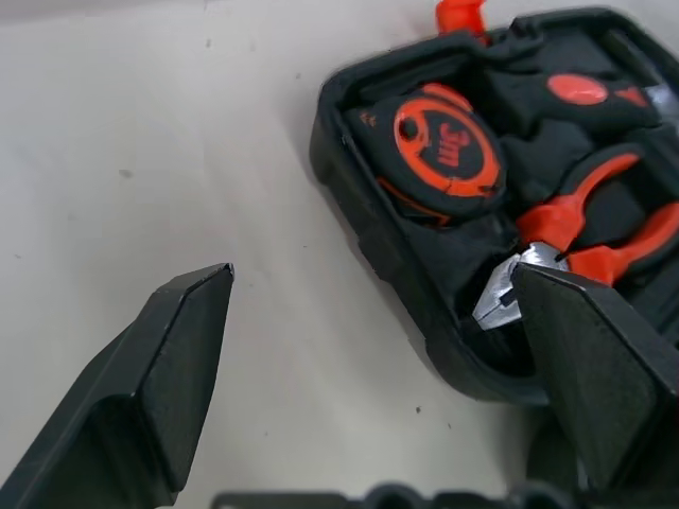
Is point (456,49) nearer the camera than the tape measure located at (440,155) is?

no

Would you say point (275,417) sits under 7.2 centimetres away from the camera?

no

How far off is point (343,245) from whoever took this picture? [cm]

roughly 16.7 centimetres

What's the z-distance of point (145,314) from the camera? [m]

roughly 0.071 metres

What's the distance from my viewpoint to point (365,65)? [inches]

roughly 6.7 inches

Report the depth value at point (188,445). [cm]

roughly 7.3 centimetres

